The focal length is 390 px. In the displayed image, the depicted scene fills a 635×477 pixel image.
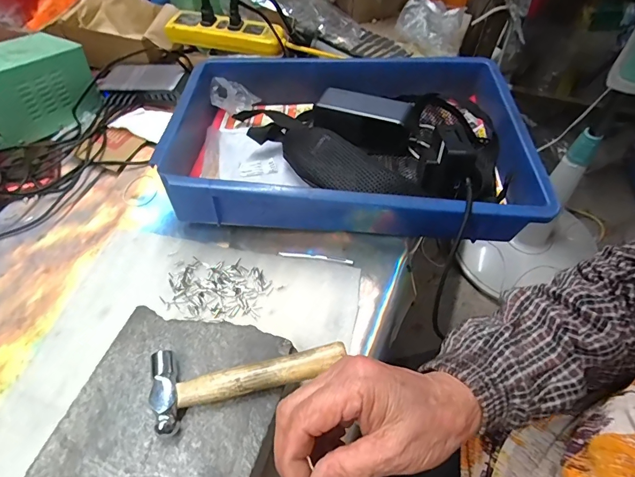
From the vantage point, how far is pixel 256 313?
410mm

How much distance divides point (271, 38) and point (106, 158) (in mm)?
293

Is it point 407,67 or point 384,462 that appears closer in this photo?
point 384,462

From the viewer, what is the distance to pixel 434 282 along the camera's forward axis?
1.063m

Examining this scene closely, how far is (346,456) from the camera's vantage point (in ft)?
0.696

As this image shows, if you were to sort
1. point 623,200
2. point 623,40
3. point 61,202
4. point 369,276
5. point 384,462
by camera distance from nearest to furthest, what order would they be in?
1. point 384,462
2. point 369,276
3. point 61,202
4. point 623,200
5. point 623,40

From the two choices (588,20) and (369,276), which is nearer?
(369,276)

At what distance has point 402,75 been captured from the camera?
567 millimetres

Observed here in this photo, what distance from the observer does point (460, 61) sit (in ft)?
1.828

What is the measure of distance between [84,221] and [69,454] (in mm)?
287

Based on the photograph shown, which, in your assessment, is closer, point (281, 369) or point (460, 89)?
point (281, 369)

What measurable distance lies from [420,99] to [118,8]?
545 millimetres

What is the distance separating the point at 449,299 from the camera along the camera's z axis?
1018mm

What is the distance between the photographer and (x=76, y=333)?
0.404 m

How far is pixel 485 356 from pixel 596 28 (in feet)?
5.949

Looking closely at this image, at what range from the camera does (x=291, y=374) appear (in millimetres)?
306

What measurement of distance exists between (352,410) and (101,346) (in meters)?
0.298

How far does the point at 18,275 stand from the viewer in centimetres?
44.4

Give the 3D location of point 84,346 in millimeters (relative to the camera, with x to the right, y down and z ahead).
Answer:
(-234, 109, 395)

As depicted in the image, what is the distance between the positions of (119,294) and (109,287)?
0.016 meters

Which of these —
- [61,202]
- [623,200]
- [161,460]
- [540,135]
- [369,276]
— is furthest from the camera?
[540,135]

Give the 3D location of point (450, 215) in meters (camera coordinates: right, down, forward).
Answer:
(0.138, -0.023, 0.404)

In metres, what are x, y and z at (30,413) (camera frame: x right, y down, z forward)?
(-0.261, 0.159, 0.357)
